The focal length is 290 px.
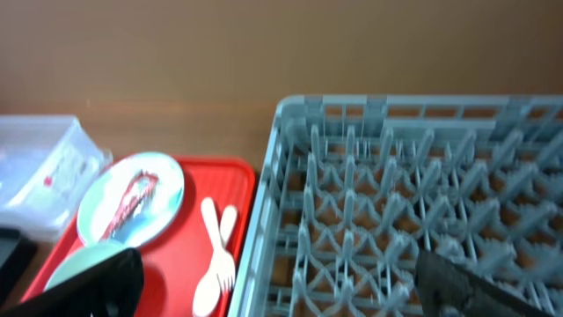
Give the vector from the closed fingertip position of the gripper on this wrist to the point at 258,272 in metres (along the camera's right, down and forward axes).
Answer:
(-0.024, 0.100, 0.239)

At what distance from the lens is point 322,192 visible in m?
0.440

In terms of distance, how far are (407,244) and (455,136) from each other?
0.629 ft

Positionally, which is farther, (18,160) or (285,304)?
(18,160)

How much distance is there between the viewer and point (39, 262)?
1.483 feet

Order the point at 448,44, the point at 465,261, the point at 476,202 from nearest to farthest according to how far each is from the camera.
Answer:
the point at 465,261, the point at 476,202, the point at 448,44

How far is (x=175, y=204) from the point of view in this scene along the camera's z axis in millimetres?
462

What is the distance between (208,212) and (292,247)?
5.72 inches

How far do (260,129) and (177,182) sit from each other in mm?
186

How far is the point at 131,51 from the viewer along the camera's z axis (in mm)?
565

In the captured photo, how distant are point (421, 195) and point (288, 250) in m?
0.209

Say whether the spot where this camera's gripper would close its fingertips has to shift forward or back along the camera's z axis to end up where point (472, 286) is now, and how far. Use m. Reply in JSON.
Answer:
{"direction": "back", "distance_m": 0.027}

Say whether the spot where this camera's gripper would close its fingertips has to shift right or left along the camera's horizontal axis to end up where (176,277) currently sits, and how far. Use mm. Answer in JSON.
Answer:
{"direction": "left", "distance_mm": 145}

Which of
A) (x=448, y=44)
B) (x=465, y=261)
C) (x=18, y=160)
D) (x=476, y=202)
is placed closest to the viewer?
(x=465, y=261)

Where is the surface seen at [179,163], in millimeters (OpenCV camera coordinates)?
(-184, 10, 531)

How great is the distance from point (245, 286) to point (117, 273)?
24.0cm

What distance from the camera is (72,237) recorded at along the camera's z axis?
46.4 cm

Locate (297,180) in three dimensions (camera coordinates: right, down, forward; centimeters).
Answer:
(3.1, 3.7, 47.1)

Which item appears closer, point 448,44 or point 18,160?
point 448,44

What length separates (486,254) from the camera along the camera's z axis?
35.5 centimetres

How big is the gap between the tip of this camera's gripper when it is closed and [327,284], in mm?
303

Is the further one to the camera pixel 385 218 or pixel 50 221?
pixel 50 221

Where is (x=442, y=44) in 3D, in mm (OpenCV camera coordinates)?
(269, -185, 463)

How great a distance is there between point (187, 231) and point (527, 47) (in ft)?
1.997

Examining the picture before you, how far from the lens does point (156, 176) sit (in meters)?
0.470

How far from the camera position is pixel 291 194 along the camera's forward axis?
442 millimetres

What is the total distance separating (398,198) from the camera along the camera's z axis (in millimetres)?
341
